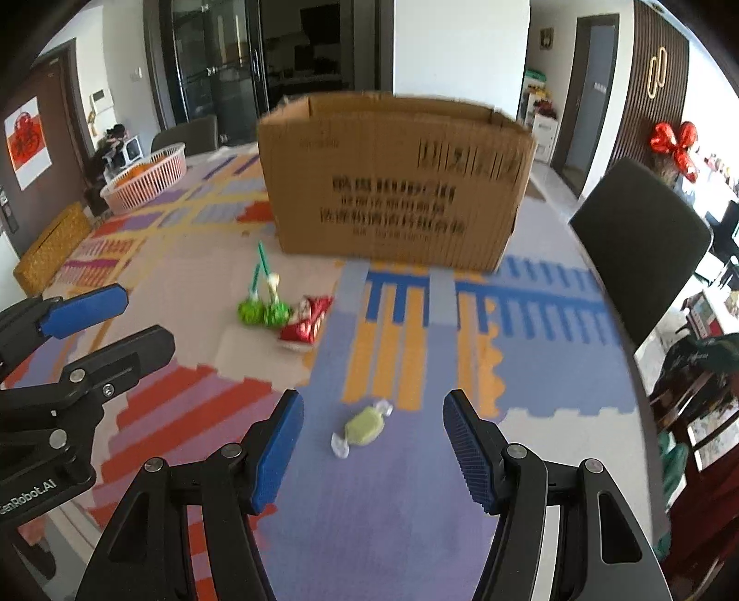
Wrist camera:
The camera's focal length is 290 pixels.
Which object has the greater depth, the spot at (342, 133) or the spot at (268, 181)?
Answer:
spot at (268, 181)
depth of the spot at (602, 358)
Give it in cm. Leave out the unit.
Answer:
21
Distance of the spot at (328, 173) from the lens (cm)? Leave out the unit.
Answer:
21
How far does the spot at (608, 395) sit from the spot at (342, 133) (cm)? Leave out the unit.
Answer:
32
What's the distance from my viewpoint to the spot at (245, 427) (cm)? Leave out the unit.
Answer:
18
Depth reading at the spot at (346, 140) (cm)? Leave out the unit.
Answer:
19
How far apart are the spot at (328, 173) and the spot at (602, 358) in real space, point to point (cm)? Leave out the unit.
Answer:
31
How far away does the spot at (608, 395) sit from the point where this was shot (cm)? Leave out the unit.
Answer:
19
